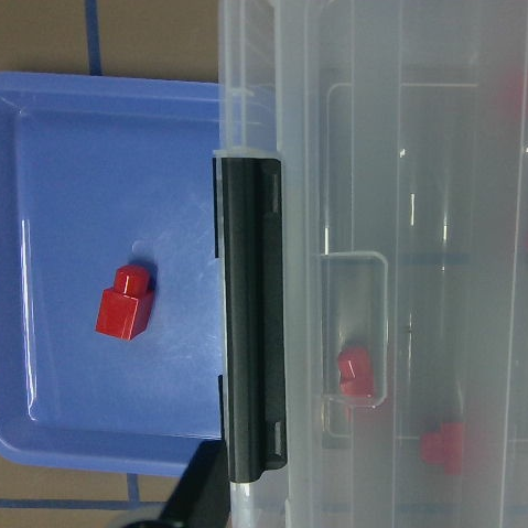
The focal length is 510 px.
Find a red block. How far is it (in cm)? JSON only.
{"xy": [126, 302], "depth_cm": 41.7}
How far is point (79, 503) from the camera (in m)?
0.481
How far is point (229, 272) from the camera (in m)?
0.262
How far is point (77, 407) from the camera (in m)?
0.462
